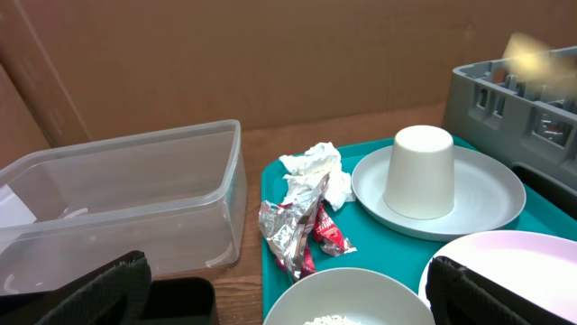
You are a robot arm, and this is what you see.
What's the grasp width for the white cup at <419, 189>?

0.06 metres.

